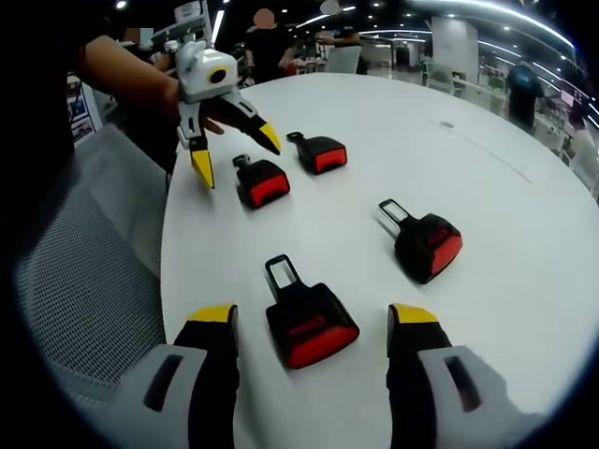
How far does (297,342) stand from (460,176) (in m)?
0.317

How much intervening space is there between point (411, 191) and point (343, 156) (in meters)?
0.104

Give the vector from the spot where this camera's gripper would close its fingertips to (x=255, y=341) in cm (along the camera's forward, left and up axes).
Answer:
(0.5, 4.3, -3.2)

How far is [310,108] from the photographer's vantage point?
51.5 centimetres

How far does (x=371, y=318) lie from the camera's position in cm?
13.3

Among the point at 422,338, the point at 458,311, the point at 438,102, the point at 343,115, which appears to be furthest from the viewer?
the point at 438,102

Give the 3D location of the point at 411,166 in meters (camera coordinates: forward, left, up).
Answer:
(0.261, -0.160, 0.083)

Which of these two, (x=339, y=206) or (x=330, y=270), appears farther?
(x=339, y=206)

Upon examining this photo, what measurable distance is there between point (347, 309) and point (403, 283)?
53 mm

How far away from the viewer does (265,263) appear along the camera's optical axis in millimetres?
183

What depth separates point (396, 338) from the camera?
7.6 cm

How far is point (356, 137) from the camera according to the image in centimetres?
34.7

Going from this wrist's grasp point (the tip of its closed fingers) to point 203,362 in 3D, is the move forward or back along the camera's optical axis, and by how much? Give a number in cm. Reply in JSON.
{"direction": "back", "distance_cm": 7.3}

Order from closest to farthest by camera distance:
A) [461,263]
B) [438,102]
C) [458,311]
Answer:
[458,311]
[461,263]
[438,102]

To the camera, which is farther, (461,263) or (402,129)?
(402,129)

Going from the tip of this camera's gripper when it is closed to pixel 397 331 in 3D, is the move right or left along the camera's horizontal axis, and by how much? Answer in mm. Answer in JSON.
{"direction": "right", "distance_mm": 40}

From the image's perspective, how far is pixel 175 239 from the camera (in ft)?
0.729

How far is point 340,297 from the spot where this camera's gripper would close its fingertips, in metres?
0.034

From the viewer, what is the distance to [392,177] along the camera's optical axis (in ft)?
0.814

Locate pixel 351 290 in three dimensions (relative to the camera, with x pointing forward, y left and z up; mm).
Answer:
(153, -37, -56)

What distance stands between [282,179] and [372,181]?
116 mm

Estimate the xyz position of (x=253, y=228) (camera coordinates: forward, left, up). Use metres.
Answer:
(0.216, 0.059, -0.008)

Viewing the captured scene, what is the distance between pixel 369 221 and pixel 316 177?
0.340 feet

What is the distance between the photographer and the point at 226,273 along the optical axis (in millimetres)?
179

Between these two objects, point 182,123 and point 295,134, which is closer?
point 182,123

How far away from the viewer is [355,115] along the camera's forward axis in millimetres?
441

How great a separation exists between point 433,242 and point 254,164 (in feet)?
0.757
